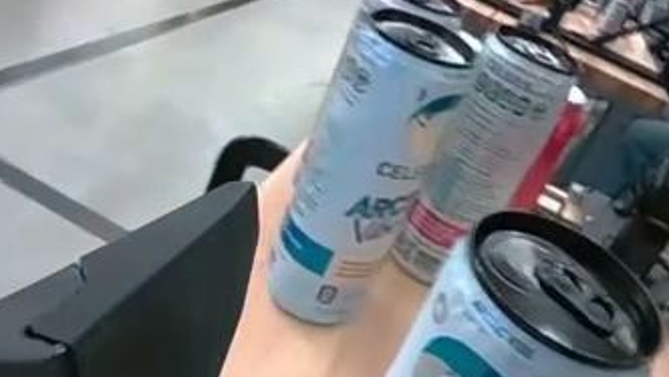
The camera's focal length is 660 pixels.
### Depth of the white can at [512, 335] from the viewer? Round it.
approx. 0.15 m

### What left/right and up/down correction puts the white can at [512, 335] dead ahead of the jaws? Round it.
right by 0.01 m / down by 0.05 m

